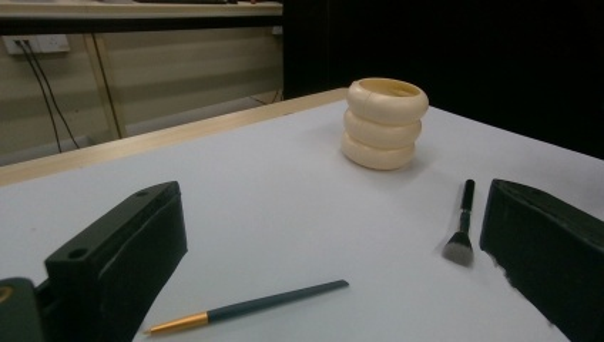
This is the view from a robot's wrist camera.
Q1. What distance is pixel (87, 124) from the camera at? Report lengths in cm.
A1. Roughly 131.1 centimetres.

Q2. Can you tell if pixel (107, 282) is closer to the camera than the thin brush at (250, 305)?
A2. Yep.

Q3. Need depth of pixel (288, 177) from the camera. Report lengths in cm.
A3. Roughly 37.7 centimetres.

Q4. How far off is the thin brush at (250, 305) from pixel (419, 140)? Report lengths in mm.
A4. Roughly 382 millimetres.

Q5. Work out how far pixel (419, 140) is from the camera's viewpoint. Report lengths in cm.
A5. Roughly 49.4 centimetres.

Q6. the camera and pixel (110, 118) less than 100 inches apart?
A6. Yep.

